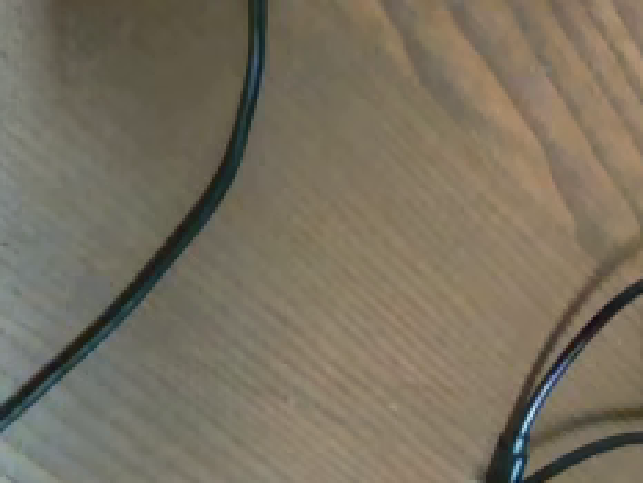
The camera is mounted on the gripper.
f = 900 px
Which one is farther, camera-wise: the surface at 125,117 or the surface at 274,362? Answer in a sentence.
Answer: Of the two, the surface at 125,117 and the surface at 274,362, the farther is the surface at 274,362.
